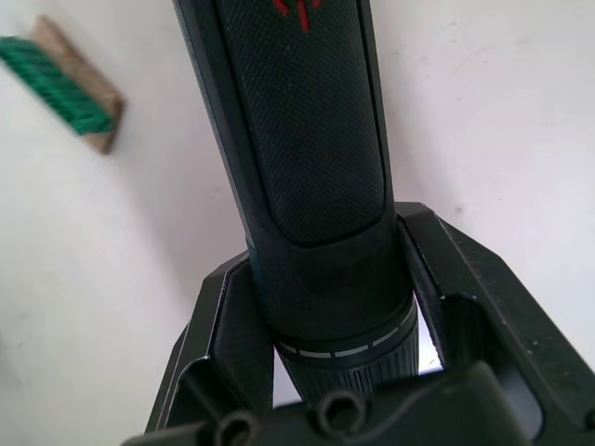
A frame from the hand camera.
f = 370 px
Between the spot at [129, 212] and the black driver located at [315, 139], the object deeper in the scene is the spot at [129, 212].
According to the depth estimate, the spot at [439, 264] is 6.5cm from the camera.
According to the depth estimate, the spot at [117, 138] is 13.3cm from the camera.
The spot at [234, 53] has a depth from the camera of 6.0cm.
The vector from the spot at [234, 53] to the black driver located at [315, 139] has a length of 2.0cm.
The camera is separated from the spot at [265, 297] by 8.0cm.
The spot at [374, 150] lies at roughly 6.9cm from the camera.
